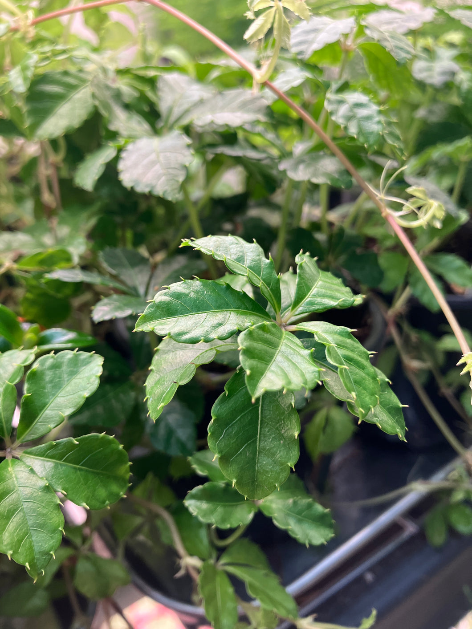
How long is the green leaflet at 199,312?

42 mm

Do you know how wide the green leaflet at 199,312 is?

21 mm

Quick check: width of the light green leaf at 254,437?

31 mm

Let me check the distance from the light green leaf at 254,437 to the green leaflet at 199,312.

47 mm

